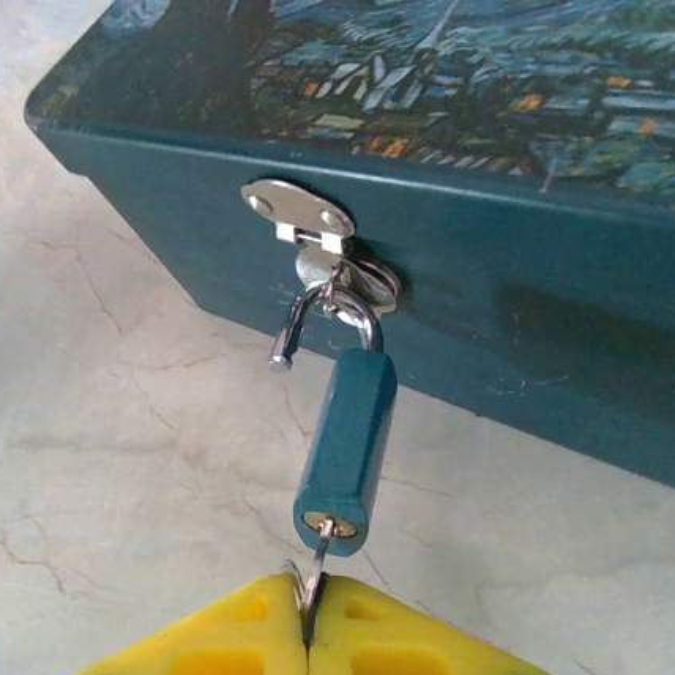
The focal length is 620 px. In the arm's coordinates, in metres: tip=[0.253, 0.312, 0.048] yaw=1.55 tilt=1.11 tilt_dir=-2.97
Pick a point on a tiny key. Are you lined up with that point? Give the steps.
Tiny key: pixel (309, 582)
Going straight down, the gripper lands at: (380, 662)
Error right in the image ≈ 0.004 m
Error up in the image ≈ 0.002 m
Image right, in the arm's axes = (cos(yaw), sin(yaw)) = (cos(1.55), sin(1.55)) = (0.021, 1.000)
Image up, in the arm's axes = (-sin(yaw), cos(yaw)) = (-1.000, 0.021)
Move = error right × image right + error up × image up = 0.004 × (0.021, 1.000) + 0.002 × (-1.000, 0.021) = (-0.002, 0.004) m
New position = tip + move = (0.253, 0.312) + (-0.002, 0.004) = (0.251, 0.316) m
Length of the move = √((-0.002)² + 0.004²) = 0.004 m
Lined up (within 0.02 m)? 0.004 < 0.02, so yes
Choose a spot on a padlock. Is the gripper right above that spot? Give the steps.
Padlock: pixel (346, 443)
Going straight down, the gripper lands at: (380, 662)
Error right in the image ≈ 0.013 m (measured parallel to the ground, though from here the point appears left of the landing spot)
Error up in the image ≈ 0.018 m
Image right, in the arm's axes = (cos(yaw), sin(yaw)) = (cos(1.55), sin(1.55)) = (0.021, 1.000)
Image up, in the arm's axes = (-sin(yaw), cos(yaw)) = (-1.000, 0.021)
Move = error right × image right + error up × image up = 0.013 × (0.021, 1.000) + 0.018 × (-1.000, 0.021) = (-0.018, 0.013) m
New position = tip + move = (0.253, 0.312) + (-0.018, 0.013) = (0.235, 0.325) m
Length of the move = √((-0.018)² + 0.013²) = 0.022 m
Lined up (within 0.02 m)? 0.022 ≥ 0.02, so no
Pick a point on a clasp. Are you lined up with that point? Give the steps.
Clasp: pixel (298, 210)
Going straight down, the gripper lands at: (380, 662)
Error right in the image ≈ 0.011 m (measured parallel to the ground, though from here the point appears left of the landing spot)
Error up in the image ≈ 0.055 m
Image right, in the arm's axes = (cos(yaw), sin(yaw)) = (cos(1.55), sin(1.55)) = (0.021, 1.000)
Image up, in the arm's axes = (-sin(yaw), cos(yaw)) = (-1.000, 0.021)
Move = error right × image right + error up × image up = 0.011 × (0.021, 1.000) + 0.055 × (-1.000, 0.021) = (-0.055, 0.012) m
New position = tip + move = (0.253, 0.312) + (-0.055, 0.012) = (0.198, 0.324) m
Length of the move = √((-0.055)² + 0.012²) = 0.056 m
Lined up (within 0.02 m)? 0.056 ≥ 0.02, so no
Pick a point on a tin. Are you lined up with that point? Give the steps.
Tin: pixel (559, 316)
Going straight down, the gripper lands at: (380, 662)
Error right in the image ≈ 0.044 m
Error up in the image ≈ 0.034 m
Image right, in the arm's axes = (cos(yaw), sin(yaw)) = (cos(1.55), sin(1.55)) = (0.021, 1.000)
Image up, in the arm's axes = (-sin(yaw), cos(yaw)) = (-1.000, 0.021)
Move = error right × image right + error up × image up = 0.044 × (0.021, 1.000) + 0.034 × (-1.000, 0.021) = (-0.033, 0.045) m
New position = tip + move = (0.253, 0.312) + (-0.033, 0.045) = (0.220, 0.357) m
Length of the move = √((-0.033)² + 0.045²) = 0.056 m
Lined up (within 0.02 m)? 0.056 ≥ 0.02, so no
